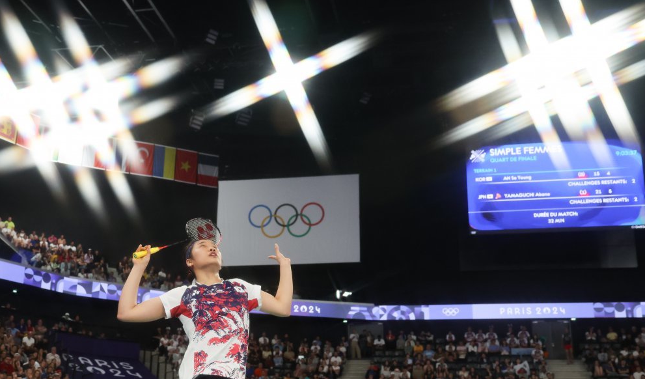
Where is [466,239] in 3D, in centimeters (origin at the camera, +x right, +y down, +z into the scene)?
(519, 182, 2757)

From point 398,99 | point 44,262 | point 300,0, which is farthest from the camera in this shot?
point 398,99

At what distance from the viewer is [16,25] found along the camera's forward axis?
2332 centimetres

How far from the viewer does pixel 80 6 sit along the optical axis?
2245 centimetres

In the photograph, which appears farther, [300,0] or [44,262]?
[44,262]

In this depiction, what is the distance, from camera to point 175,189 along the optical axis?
34053 millimetres

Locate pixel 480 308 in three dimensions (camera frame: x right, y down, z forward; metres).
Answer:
(6.03, 4.55, 29.22)

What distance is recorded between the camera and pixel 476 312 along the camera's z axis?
96.0 ft

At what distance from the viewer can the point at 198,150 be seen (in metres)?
33.8

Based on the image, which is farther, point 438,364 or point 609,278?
point 609,278

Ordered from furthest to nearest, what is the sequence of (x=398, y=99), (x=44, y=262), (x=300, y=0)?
(x=398, y=99) > (x=44, y=262) > (x=300, y=0)

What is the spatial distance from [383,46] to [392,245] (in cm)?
1083

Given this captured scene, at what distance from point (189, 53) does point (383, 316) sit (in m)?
12.8

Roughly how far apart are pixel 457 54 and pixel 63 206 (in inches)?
672

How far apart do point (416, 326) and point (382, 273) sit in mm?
2638

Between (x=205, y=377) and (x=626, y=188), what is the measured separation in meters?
24.1

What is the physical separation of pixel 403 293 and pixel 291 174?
6.95 metres

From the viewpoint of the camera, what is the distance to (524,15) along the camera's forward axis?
2137 cm

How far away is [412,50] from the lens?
24838mm

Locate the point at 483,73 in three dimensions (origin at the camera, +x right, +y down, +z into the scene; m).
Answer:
(5.54, -3.97, 26.31)

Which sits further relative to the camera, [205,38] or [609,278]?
[609,278]

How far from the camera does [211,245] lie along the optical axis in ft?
14.4

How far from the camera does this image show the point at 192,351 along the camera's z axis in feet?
13.4
